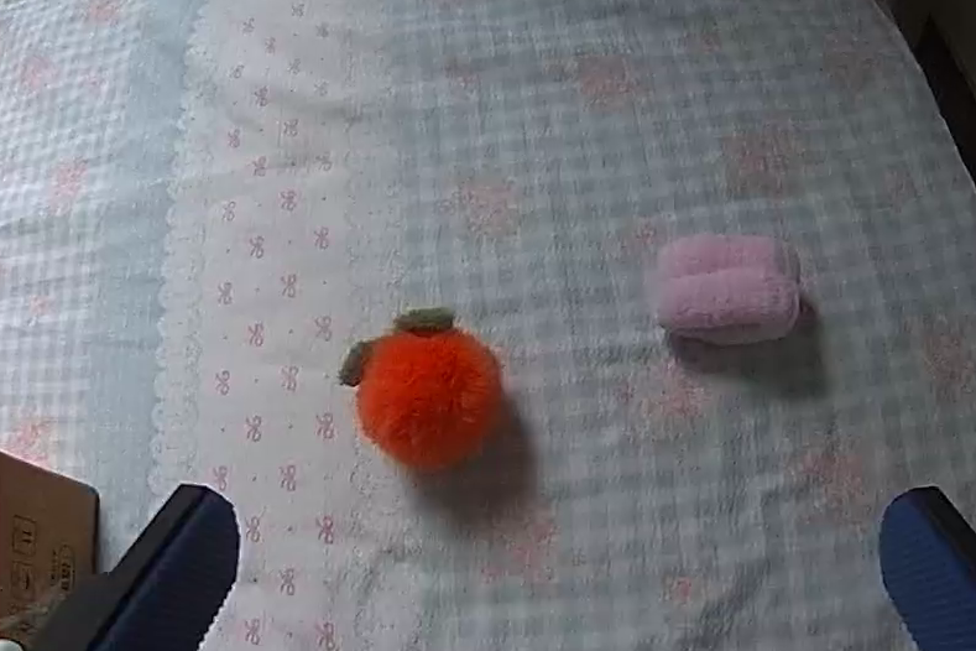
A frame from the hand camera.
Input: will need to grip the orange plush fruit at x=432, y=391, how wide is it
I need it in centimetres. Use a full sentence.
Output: The width across the orange plush fruit at x=432, y=391 works out to 7.5 centimeters.
